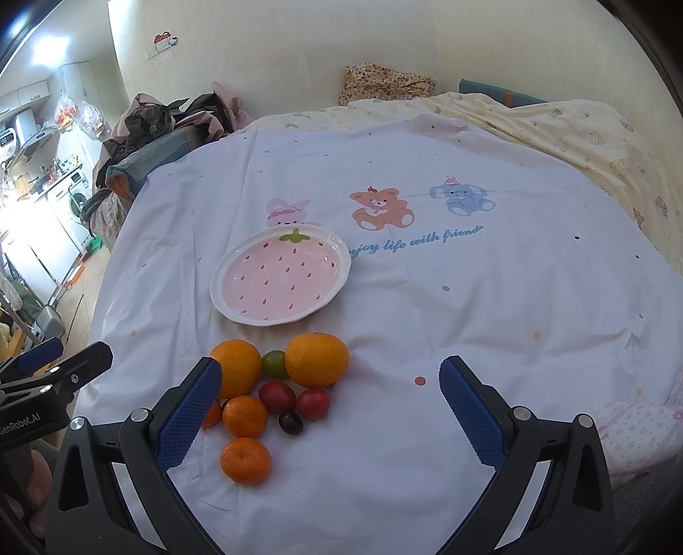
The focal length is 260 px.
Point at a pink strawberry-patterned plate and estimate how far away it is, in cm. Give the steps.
Location: (224, 299)
Edge pixels: (214, 306), (345, 245)
Size in the image = √((345 − 214)² + (306 − 245)²) = 145 px
Actual size ≈ 20.2 cm
Depth = focal length × actual size ÷ size in the image = 260 × 20.2 ÷ 145 = 36.2 cm
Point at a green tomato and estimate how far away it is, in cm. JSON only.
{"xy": [273, 364], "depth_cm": 26.1}
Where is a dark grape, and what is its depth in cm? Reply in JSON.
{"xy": [291, 423], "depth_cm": 21.5}
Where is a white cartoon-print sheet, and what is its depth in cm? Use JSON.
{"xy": [470, 299], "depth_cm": 28.6}
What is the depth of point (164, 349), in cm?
28.6
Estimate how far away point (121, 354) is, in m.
0.276
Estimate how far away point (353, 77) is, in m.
1.229
